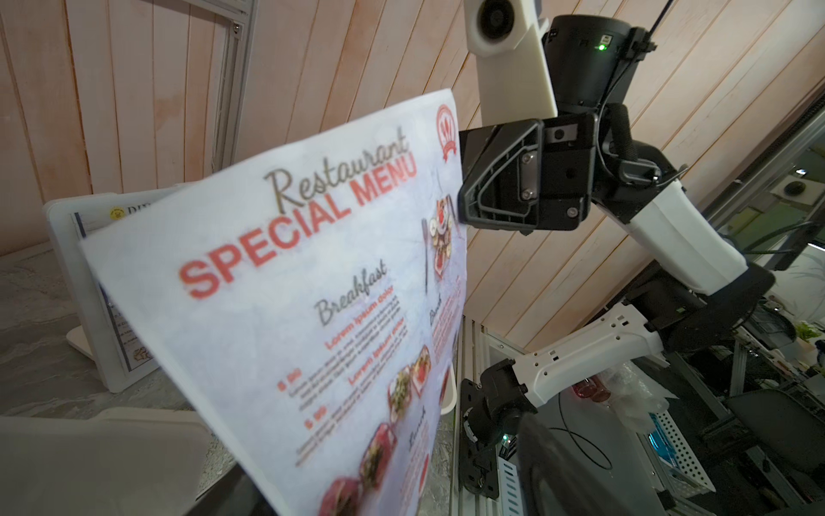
Q1. I'm aiming for the white plastic menu holder seen at [285, 280]: left or right from here?
A1. Left

